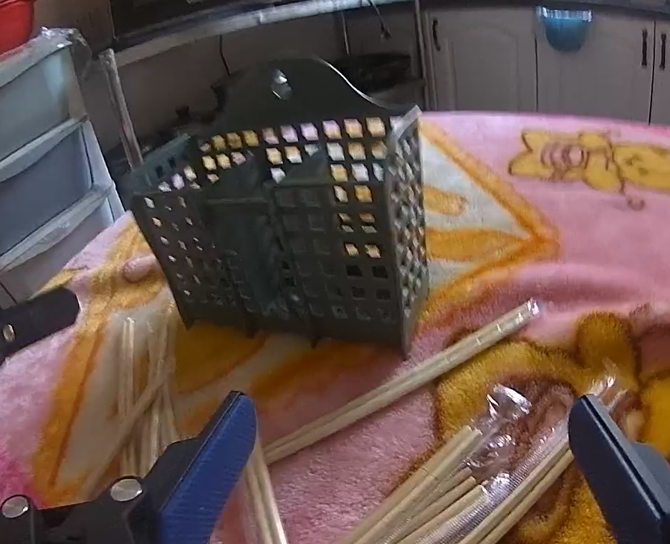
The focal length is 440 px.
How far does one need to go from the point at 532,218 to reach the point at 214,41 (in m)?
1.271

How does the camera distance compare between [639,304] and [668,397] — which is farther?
[639,304]

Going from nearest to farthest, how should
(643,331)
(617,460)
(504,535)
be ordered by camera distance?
(617,460), (504,535), (643,331)

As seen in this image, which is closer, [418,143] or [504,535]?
[504,535]

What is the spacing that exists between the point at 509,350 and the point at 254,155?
0.650 feet

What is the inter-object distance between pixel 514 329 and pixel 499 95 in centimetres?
145.2

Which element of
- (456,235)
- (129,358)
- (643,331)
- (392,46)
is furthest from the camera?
(392,46)

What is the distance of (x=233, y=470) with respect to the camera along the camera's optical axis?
0.099 metres

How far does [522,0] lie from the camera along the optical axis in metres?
1.167

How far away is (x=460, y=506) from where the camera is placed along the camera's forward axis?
0.164 metres

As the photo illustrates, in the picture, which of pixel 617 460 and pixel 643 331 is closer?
pixel 617 460

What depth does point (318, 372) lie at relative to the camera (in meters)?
0.251

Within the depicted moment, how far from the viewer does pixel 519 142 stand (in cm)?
47.3

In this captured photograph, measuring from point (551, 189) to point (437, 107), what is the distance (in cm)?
139.1

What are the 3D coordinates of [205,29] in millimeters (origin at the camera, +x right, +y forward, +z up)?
(-301, 823, 519)

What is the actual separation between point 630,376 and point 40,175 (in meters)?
0.913

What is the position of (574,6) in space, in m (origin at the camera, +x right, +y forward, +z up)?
(0.717, 1.062, 0.865)

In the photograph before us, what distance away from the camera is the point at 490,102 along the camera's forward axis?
146.7cm

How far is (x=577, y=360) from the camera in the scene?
0.207 metres

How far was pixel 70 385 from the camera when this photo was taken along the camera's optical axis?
11.35 inches

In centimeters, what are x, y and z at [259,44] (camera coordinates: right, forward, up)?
(-29.1, 137.7, 78.3)

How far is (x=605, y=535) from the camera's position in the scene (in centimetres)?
13.2

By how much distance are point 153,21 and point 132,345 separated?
0.729m
